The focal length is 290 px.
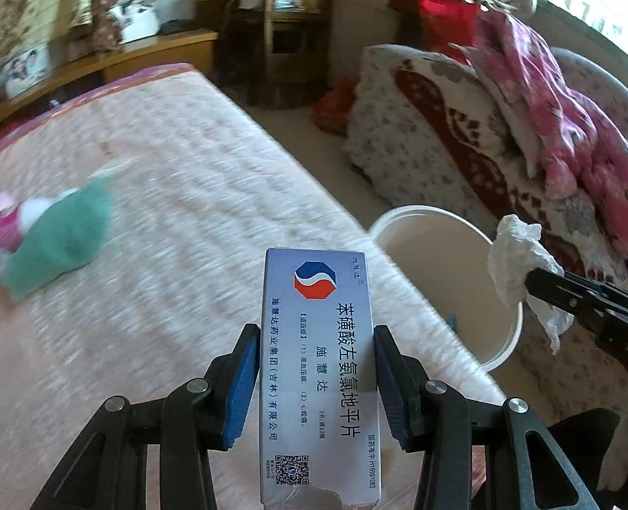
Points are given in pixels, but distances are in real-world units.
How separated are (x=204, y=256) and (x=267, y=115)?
125.5 centimetres

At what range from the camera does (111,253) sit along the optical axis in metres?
0.207

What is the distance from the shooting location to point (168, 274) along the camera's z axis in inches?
8.12

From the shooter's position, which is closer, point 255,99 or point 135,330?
point 135,330

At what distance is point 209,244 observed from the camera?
0.752ft

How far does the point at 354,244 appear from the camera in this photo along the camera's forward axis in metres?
0.251

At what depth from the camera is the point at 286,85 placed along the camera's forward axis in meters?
1.227

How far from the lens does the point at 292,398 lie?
0.094m

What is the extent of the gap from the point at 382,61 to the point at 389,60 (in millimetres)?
31

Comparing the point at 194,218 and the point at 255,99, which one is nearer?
the point at 194,218

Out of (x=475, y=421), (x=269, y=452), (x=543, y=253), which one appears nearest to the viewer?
(x=475, y=421)

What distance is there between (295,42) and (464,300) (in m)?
1.395

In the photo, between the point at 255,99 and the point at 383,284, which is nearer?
the point at 383,284

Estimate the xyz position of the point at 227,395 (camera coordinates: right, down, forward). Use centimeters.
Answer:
(-2.5, 4.0, 7.3)

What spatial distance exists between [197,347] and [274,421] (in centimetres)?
10.9

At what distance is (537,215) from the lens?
492 millimetres

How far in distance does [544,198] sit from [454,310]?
34.6 cm

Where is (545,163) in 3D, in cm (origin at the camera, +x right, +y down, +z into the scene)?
(51.9, -21.1, 46.6)

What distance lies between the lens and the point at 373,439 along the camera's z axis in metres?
0.087

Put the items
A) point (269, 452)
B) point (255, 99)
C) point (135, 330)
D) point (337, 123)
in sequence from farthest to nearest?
point (255, 99), point (337, 123), point (135, 330), point (269, 452)

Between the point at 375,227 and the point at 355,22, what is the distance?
1.410 meters

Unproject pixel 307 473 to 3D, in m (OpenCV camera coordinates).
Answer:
(-0.003, 0.075, 0.079)

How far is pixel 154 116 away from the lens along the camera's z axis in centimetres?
35.4
